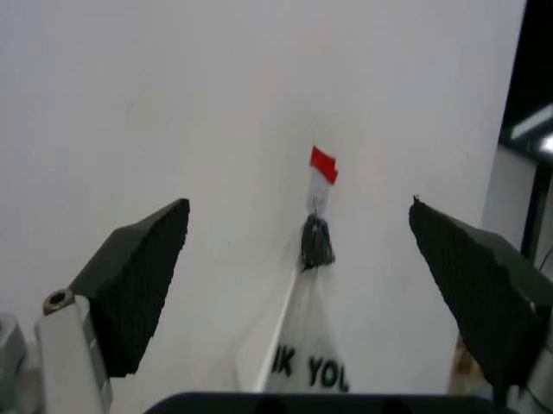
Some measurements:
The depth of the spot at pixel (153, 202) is 348mm.
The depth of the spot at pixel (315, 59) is 450mm.
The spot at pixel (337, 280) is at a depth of 500mm.
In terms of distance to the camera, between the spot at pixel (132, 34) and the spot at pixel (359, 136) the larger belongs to the spot at pixel (359, 136).
